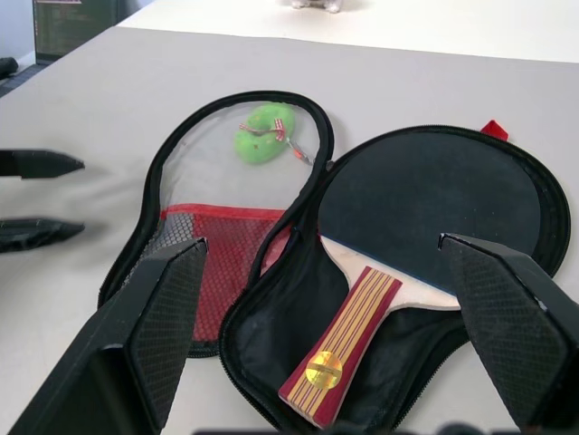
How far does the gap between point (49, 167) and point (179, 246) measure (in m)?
0.28

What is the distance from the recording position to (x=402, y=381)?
0.20 meters

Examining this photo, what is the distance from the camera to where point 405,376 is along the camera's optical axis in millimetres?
204

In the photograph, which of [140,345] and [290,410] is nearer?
[140,345]

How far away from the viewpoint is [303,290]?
0.811ft

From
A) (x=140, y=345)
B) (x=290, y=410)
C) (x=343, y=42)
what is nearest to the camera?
(x=140, y=345)

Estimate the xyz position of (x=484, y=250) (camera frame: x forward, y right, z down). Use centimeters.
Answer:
(8.6, 4.8, 0.8)

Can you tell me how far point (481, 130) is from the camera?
0.32 metres

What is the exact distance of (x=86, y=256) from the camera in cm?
31.5

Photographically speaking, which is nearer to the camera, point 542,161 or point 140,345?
point 140,345

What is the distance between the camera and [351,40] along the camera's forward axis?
1.526ft

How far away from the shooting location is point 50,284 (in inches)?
11.92

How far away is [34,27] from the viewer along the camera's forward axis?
84.1 centimetres

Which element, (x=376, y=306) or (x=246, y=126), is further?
(x=246, y=126)

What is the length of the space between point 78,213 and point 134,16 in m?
0.52

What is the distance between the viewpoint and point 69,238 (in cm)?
33.0

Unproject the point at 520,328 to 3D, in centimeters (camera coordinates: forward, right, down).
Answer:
(7.0, 4.7, 2.2)

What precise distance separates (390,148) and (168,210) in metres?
0.21

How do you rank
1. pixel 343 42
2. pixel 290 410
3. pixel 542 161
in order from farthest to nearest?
pixel 343 42 > pixel 542 161 > pixel 290 410

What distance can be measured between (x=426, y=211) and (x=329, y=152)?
0.340 feet

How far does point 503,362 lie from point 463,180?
0.23 meters

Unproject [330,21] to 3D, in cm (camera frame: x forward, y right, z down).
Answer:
(51.1, 6.6, -28.2)

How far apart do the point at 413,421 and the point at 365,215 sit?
0.14 m
